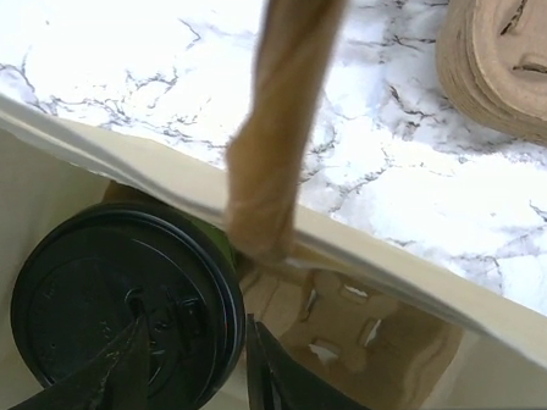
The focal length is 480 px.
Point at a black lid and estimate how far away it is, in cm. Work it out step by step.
Location: (120, 262)
Edge pixels: (26, 263), (240, 350)
Size in the image = √((240 − 26)² + (350 − 263)²) = 231 px
True size ≈ 8.4 cm
Distance from the camera = focal length × true size / size in the image = 480 × 8.4 / 231 = 17.5 cm
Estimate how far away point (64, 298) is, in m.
0.18
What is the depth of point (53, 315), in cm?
17.8
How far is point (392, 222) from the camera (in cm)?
30.0
